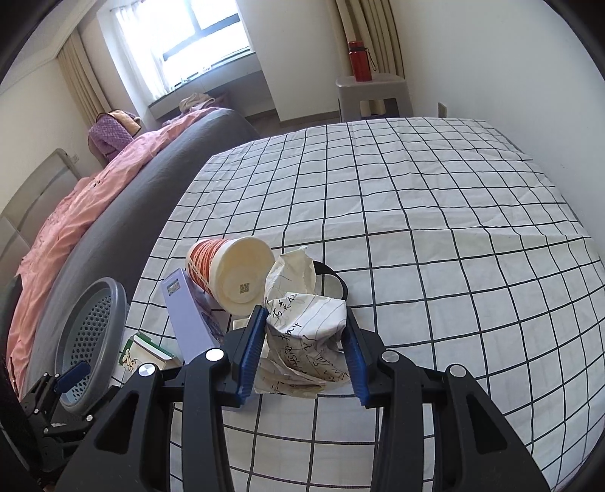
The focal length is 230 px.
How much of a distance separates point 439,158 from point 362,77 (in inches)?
26.96

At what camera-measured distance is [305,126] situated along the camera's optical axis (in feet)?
5.537

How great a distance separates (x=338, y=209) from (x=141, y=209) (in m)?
0.559

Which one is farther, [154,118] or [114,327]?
[154,118]

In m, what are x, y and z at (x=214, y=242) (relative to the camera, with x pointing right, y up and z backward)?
(-0.083, 0.010, -0.207)

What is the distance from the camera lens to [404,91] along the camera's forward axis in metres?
0.660

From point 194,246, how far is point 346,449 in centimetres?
23.3

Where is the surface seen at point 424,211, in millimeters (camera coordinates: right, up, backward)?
(137, 47, -234)

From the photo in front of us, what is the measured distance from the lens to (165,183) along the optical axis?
610mm

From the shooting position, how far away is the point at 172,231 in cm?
34.0

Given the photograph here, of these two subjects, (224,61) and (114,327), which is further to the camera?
(224,61)

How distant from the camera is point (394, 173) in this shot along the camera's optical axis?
0.983 ft

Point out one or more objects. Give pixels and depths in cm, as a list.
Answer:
- checked tablecloth (435,228): 21.8 cm
- red bottle (360,66): 67.2 cm
- grey stool (373,92): 68.5 cm

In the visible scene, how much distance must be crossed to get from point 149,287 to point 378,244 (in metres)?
0.302

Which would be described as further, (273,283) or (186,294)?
(186,294)

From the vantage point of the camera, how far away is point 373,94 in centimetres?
69.2

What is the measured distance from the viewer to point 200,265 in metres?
0.198

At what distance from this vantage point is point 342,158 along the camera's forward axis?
0.357 meters
